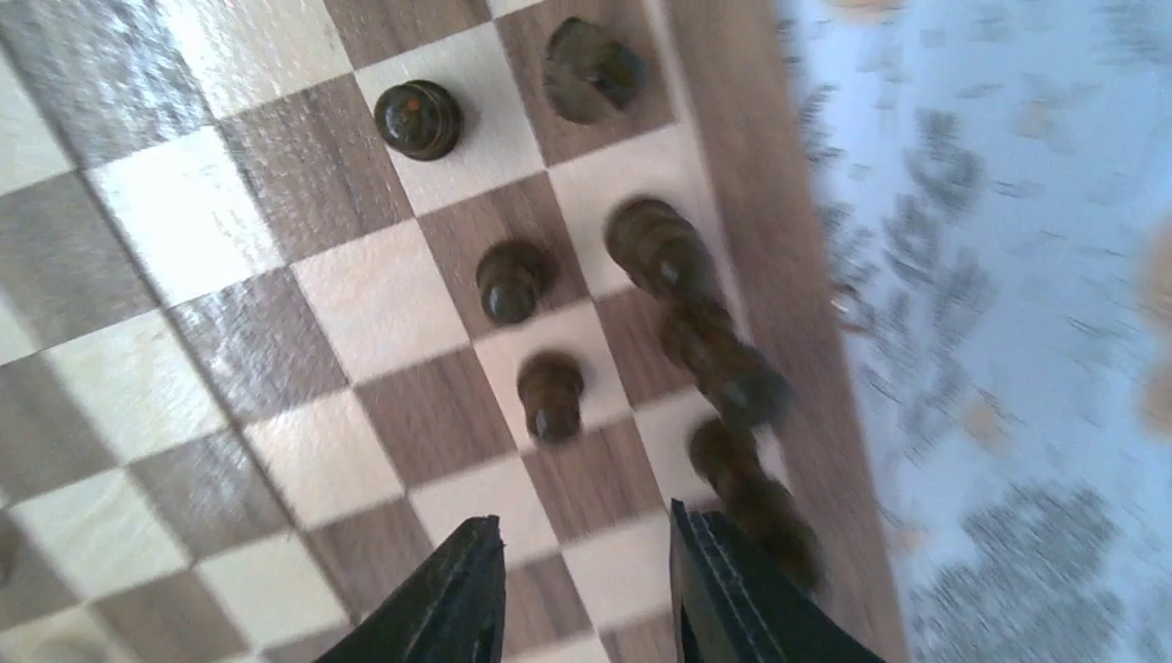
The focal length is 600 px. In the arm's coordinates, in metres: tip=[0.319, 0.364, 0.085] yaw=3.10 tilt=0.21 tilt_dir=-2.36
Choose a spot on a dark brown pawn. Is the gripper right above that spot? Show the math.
Dark brown pawn: at (550, 383)
Where the gripper would land: (572, 414)
Error right in the image ≈ -0.006 m
Error up in the image ≈ 0.013 m
Image right, in the arm's axes = (cos(yaw), sin(yaw)) = (cos(3.10), sin(3.10)) = (-0.999, 0.042)
Image up, in the arm's axes = (-sin(yaw), cos(yaw)) = (-0.042, -0.999)
Move = error right * image right + error up * image up = -0.006 * (-0.999, 0.042) + 0.013 * (-0.042, -0.999) = (0.005, -0.013) m
Target = tip + move = (0.319, 0.364) + (0.005, -0.013) = (0.324, 0.351) m
Length of the move = sqrt(0.005^2 + (-0.013)^2) = 0.014 m
Lined up (within 0.02 m)? 0.014 < 0.02, so yes
